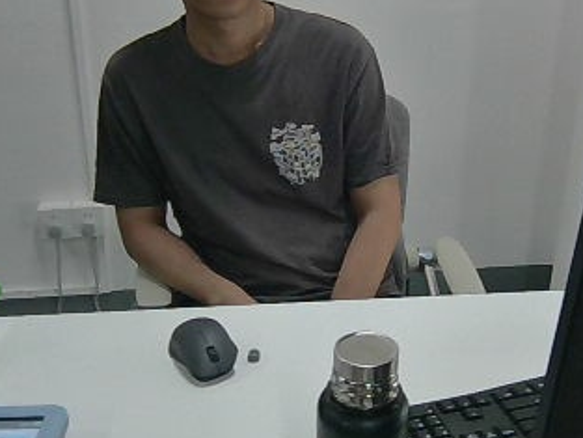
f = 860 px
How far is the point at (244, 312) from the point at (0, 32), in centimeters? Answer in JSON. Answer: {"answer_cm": 135.8}
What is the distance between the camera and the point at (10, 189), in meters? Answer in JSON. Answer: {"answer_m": 2.323}
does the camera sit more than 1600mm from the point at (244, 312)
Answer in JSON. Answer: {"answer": false}
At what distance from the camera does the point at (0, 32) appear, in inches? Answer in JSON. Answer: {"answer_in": 85.0}
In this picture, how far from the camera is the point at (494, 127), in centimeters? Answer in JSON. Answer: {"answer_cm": 237.2}
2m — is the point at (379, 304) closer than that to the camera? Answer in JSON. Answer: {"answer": true}
